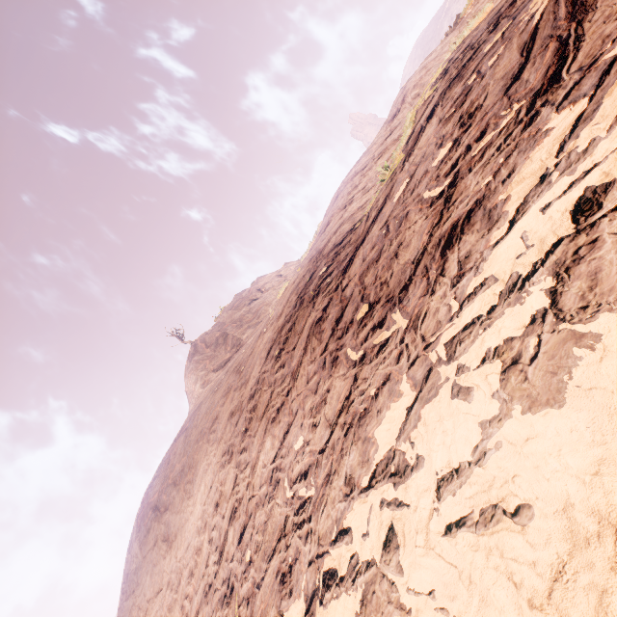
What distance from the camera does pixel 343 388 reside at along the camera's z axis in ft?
17.5

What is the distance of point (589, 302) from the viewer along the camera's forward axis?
1.74m

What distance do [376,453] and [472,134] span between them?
4661 millimetres

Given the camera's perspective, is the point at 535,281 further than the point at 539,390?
Yes

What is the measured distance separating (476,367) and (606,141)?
184cm

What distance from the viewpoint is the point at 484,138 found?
13.9 ft

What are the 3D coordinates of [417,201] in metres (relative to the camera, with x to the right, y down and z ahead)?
(1.89, -1.84, 5.34)

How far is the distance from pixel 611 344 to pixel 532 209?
5.27ft

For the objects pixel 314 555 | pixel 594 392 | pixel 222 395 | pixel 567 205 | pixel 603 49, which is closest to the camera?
pixel 594 392

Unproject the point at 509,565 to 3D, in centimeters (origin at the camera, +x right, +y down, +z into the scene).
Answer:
(99, 126, 152)

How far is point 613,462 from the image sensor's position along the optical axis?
4.24 ft

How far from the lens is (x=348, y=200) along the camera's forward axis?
11.8 m

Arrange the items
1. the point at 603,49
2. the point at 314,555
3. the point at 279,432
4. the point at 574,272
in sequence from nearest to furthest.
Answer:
the point at 574,272 → the point at 603,49 → the point at 314,555 → the point at 279,432

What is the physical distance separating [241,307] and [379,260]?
93.9ft

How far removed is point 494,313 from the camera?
2541 millimetres

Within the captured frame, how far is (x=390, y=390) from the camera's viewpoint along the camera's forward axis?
379 centimetres

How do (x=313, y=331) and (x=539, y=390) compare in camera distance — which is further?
(x=313, y=331)

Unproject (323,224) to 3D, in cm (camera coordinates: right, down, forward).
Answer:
(64, -362, 1323)

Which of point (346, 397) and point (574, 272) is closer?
point (574, 272)

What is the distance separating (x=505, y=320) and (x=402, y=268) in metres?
2.72

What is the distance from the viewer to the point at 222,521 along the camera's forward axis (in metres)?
9.83

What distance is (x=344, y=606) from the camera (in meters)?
2.86

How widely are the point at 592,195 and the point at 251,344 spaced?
572 inches
